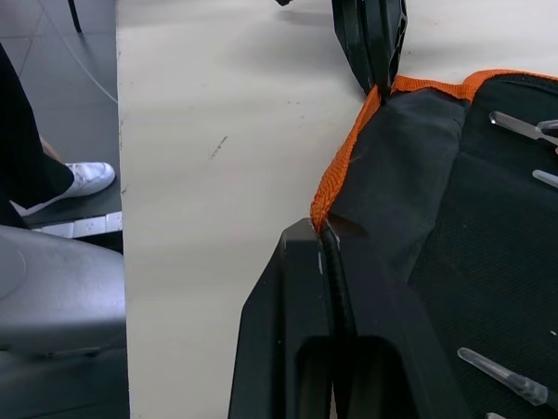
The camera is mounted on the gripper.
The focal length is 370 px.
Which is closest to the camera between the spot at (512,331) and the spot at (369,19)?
spot at (512,331)
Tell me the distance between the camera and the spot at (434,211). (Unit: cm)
14.0
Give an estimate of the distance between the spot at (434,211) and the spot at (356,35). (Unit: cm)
10.0
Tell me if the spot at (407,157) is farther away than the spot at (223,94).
nope
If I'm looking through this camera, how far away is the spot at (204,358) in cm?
10.6
